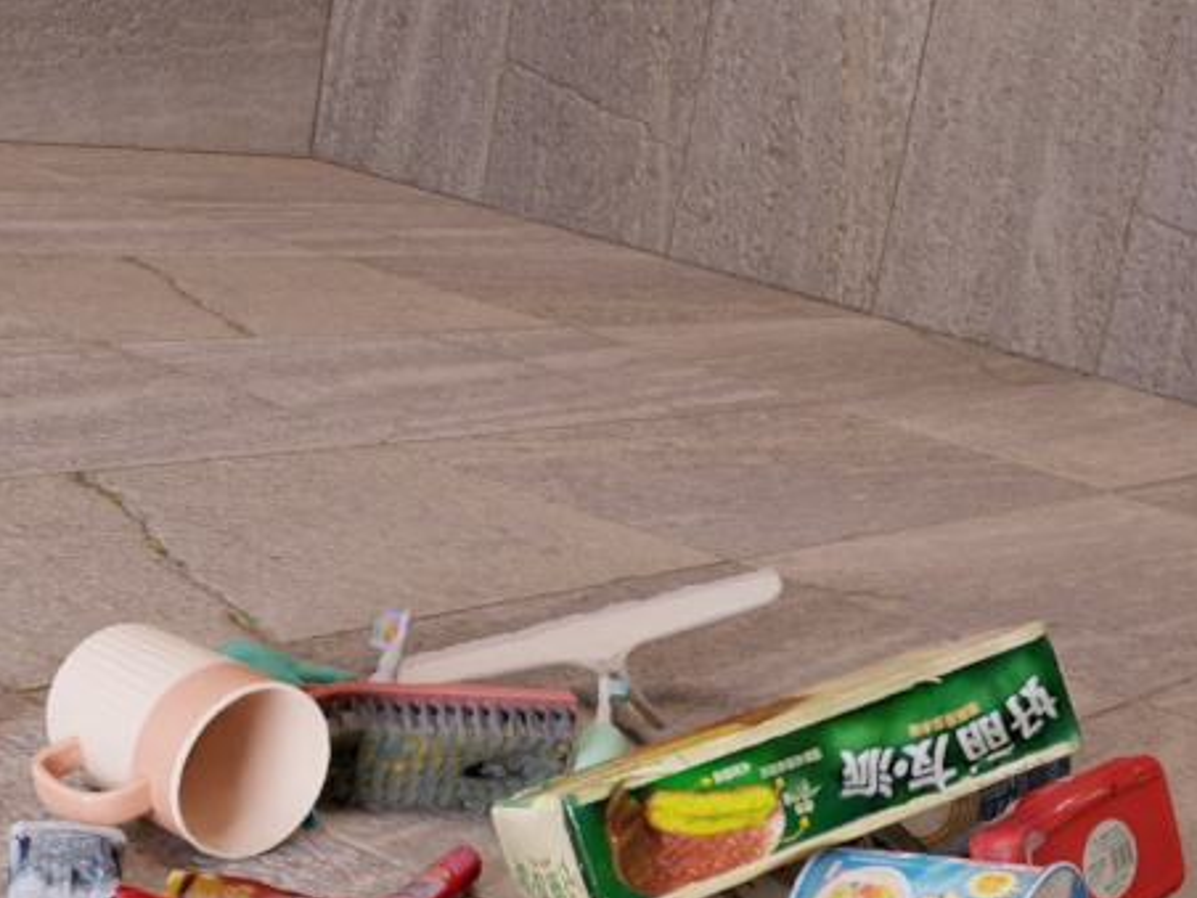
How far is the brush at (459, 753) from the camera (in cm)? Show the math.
Edge pixels: (307, 693), (580, 702)
True span across the view ≈ 13.4 cm
Span in pixels = √((580 − 307)² + (702 − 693)²) = 273 px
Focal length ≈ 2430 px
Distance = focal length × true span / span in pixels = 2430 × 13.4 / 273 = 119.3 cm
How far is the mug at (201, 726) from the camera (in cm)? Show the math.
Edge pixels: (46, 706), (327, 777)
True span across the view ≈ 13.1 cm
Span in pixels = √((327 − 46)² + (777 − 706)²) = 290 px
Distance = focal length × true span / span in pixels = 2430 × 13.1 / 290 = 109.8 cm
